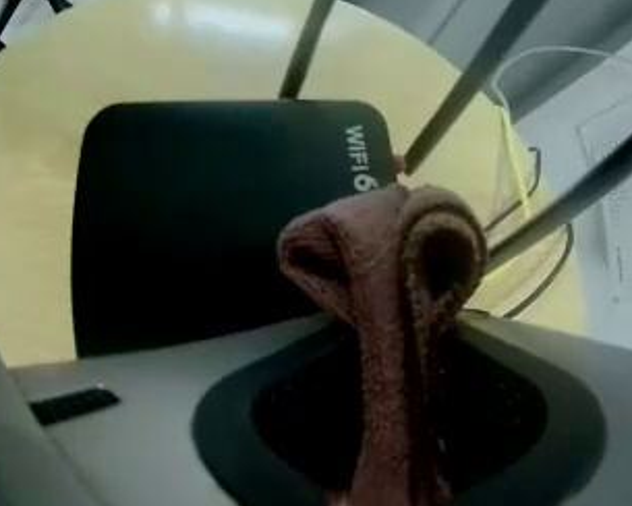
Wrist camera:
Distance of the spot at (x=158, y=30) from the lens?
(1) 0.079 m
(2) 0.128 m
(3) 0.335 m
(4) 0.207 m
4

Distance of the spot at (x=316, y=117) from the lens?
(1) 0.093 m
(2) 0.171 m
2

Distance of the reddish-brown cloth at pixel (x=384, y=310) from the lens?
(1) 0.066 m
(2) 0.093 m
2

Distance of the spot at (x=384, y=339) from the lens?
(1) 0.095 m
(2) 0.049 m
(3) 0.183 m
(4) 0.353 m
1

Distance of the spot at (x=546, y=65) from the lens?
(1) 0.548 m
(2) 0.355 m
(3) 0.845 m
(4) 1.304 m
1

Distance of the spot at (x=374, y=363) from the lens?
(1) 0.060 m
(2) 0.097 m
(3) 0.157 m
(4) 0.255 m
2

